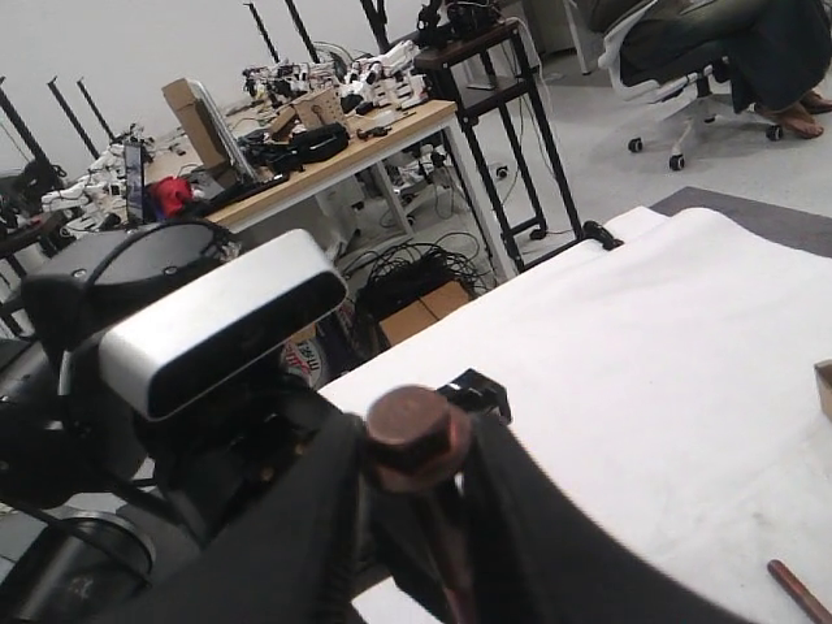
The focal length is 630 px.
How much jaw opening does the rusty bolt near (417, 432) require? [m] Approx. 0.017 m.
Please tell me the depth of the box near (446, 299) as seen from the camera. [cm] Approx. 206.0 cm.
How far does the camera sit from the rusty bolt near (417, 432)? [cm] Approx. 10.4 cm.
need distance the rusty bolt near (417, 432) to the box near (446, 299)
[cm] Approx. 195.8 cm.
